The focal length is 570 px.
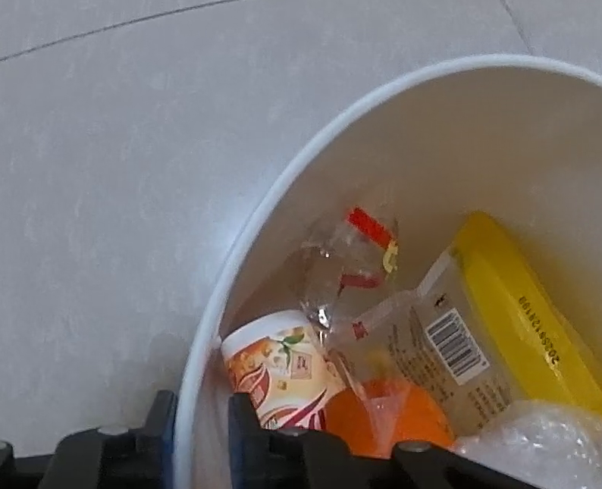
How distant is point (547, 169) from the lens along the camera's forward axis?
22.0 centimetres

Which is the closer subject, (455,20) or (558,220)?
(558,220)

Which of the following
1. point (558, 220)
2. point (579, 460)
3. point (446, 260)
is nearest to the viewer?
point (579, 460)

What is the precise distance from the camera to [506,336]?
26.8 cm

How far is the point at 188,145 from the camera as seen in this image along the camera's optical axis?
42.7 centimetres

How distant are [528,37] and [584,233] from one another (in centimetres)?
37.3

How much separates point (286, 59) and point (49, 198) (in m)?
0.22

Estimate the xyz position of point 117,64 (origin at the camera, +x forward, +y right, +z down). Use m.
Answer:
(0.429, -0.145, -0.149)

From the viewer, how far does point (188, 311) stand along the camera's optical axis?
397mm

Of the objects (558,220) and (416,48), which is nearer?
(558,220)

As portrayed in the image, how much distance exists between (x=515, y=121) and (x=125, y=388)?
1.005 feet

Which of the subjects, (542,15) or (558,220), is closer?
(558,220)

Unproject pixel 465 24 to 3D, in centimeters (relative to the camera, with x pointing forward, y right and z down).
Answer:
(51.4, 16.7, -21.4)

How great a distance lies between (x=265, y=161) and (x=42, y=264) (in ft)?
0.61

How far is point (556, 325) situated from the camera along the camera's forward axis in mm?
263

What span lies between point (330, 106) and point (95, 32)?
8.14 inches

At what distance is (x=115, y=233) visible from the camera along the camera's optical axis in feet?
1.31

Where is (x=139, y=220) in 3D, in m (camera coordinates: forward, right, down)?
(0.406, -0.118, -0.018)

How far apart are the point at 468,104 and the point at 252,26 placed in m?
0.32

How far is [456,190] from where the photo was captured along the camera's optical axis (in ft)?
0.81

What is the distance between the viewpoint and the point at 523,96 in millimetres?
185

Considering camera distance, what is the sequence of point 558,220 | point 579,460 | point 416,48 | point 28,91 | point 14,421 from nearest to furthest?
point 579,460 < point 558,220 < point 14,421 < point 28,91 < point 416,48

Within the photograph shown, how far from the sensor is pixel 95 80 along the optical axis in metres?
0.42
